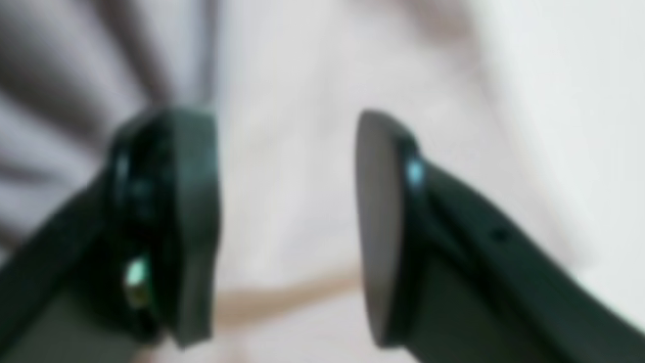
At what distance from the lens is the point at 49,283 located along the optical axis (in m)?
0.069

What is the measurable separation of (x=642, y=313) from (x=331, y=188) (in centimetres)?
16.0

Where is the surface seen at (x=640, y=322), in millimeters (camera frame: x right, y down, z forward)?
(137, 61, 252)

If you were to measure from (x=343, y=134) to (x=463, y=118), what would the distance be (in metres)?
0.055

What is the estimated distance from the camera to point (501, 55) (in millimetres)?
225

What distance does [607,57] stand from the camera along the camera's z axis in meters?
0.249

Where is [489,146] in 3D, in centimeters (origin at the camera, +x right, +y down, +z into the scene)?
(6.4, -1.3, 22.1)

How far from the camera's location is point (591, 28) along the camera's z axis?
0.245 m

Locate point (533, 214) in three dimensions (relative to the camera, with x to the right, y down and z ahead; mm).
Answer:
(83, 13, 228)

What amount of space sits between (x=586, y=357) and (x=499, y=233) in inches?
0.99

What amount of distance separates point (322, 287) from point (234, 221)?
0.037 m

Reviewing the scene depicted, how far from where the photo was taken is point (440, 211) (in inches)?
3.41

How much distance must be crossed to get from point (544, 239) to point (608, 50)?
88 mm

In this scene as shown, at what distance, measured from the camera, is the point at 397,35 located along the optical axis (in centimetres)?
20.8

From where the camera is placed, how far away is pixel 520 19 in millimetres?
229

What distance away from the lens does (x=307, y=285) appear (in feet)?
0.609

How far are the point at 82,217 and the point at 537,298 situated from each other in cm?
6.4

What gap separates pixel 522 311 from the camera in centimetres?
6.7
